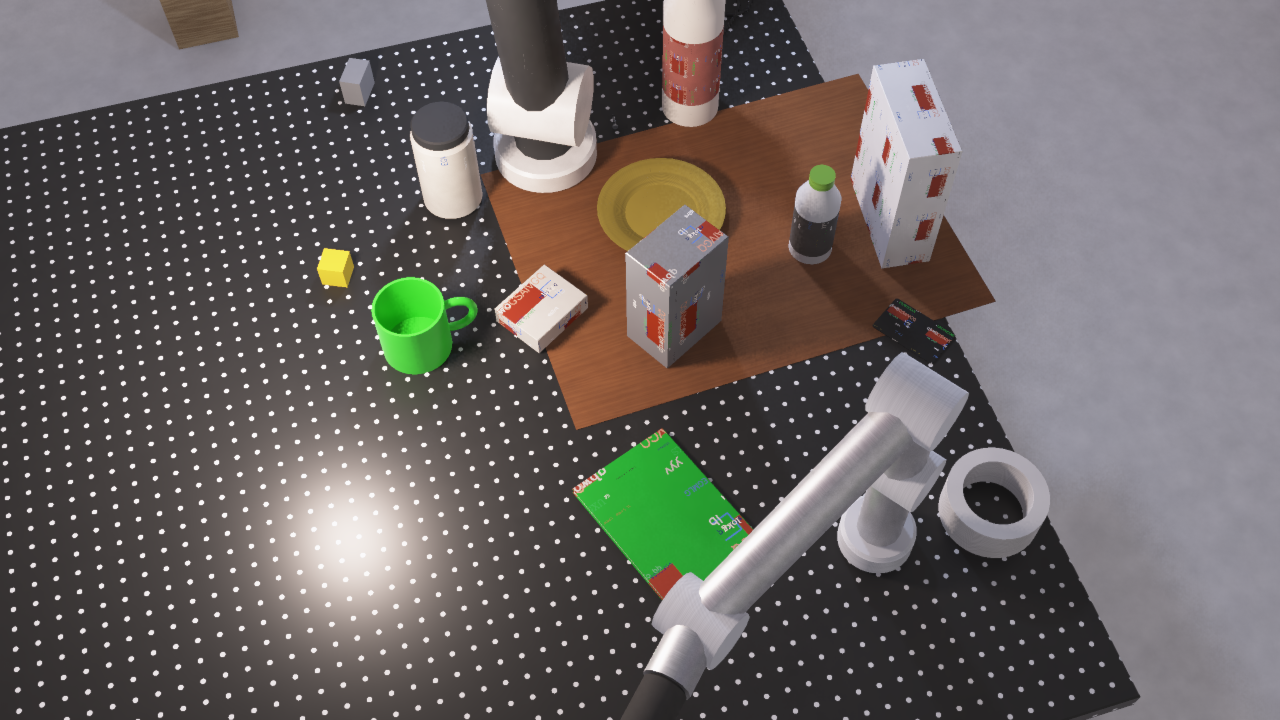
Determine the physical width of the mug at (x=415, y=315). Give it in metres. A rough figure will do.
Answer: Around 0.1 meters, I'd say.
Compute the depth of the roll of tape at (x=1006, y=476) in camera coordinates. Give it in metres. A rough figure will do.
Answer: About 1.5 meters.
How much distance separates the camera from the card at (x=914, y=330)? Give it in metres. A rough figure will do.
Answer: 1.6 meters, roughly.
